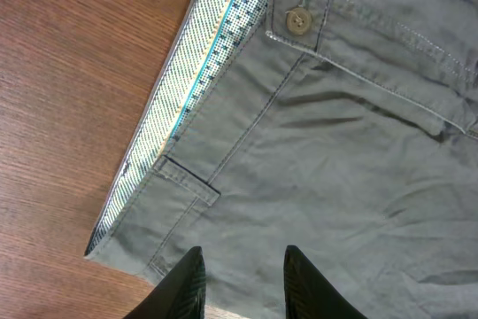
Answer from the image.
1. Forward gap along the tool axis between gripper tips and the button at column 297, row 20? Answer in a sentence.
In the gripper's forward direction, the gap from the tips to the button at column 297, row 20 measures 5.3 inches.
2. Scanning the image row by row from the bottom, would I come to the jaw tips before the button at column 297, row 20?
Yep.
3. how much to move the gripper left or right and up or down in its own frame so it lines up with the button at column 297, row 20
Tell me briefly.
The gripper should go 1.3 inches right and 2.8 inches up.
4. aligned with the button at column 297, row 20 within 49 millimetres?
nope
